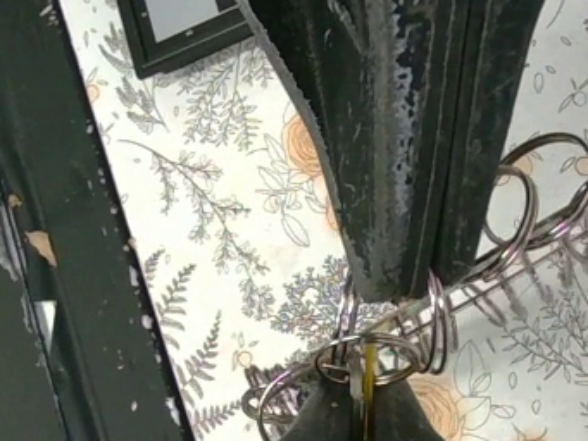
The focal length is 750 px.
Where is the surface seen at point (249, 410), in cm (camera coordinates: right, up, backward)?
(-2.1, -9.3, -35.9)

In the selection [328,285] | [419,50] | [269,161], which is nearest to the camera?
[419,50]

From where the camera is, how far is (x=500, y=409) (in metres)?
0.32

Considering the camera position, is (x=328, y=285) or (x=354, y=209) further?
(x=328, y=285)

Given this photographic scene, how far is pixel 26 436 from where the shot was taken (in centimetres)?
39.4

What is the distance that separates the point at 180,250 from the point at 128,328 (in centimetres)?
4.8

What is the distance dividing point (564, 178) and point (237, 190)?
16.2 centimetres

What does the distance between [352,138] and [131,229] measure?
1.013ft

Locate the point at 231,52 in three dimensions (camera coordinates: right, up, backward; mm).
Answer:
(-31, 87, -408)

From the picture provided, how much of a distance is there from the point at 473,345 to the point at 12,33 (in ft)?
1.04

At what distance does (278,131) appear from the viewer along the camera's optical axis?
38.9cm

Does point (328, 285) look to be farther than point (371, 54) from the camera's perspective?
Yes

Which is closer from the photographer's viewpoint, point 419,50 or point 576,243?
point 419,50

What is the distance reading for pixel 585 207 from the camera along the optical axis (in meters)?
0.33

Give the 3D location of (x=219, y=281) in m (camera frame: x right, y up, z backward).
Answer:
(-0.036, -0.032, -0.382)

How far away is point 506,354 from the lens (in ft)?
1.08

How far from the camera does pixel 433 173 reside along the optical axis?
101mm

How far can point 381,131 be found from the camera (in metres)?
0.10

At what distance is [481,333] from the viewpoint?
1.096 feet

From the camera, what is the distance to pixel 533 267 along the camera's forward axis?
0.33 meters

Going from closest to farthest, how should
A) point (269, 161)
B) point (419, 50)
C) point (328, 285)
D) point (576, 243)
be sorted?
point (419, 50), point (576, 243), point (328, 285), point (269, 161)

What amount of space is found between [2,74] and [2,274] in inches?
4.59

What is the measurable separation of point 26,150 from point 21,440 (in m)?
0.16
